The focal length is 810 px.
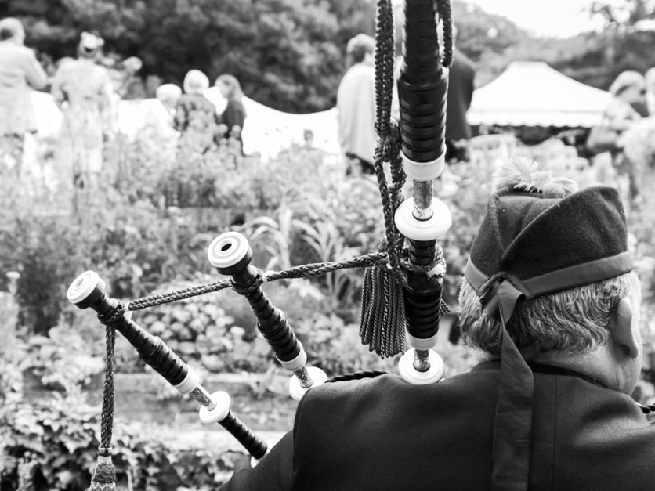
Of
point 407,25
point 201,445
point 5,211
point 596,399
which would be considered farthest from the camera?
point 5,211

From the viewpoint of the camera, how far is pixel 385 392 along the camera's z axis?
1.53m

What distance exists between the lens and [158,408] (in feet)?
13.7

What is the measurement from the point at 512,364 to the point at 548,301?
0.48ft

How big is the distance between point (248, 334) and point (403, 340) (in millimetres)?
3279

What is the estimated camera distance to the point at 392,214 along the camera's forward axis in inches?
62.1

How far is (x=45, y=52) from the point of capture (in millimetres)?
22031

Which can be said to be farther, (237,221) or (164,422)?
(237,221)

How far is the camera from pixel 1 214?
522cm

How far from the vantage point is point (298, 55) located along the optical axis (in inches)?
926

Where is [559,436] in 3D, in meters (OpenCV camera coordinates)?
(0.37, 0.31, 1.37)

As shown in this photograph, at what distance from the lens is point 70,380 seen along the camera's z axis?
3.97 meters

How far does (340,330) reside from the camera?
4682 millimetres

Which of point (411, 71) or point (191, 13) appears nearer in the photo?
point (411, 71)

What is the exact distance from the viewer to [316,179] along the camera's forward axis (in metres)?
5.99

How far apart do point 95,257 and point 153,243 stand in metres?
0.38

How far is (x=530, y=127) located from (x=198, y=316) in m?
11.0

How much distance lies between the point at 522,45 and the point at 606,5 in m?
2.81

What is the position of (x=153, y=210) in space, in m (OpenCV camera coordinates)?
(-1.20, -0.24, 5.53)

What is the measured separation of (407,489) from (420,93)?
0.66 meters

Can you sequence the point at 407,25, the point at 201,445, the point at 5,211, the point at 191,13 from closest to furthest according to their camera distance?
1. the point at 407,25
2. the point at 201,445
3. the point at 5,211
4. the point at 191,13

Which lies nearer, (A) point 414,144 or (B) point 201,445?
(A) point 414,144

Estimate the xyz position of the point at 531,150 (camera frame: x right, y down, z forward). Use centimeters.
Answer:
(207, -97, 842)
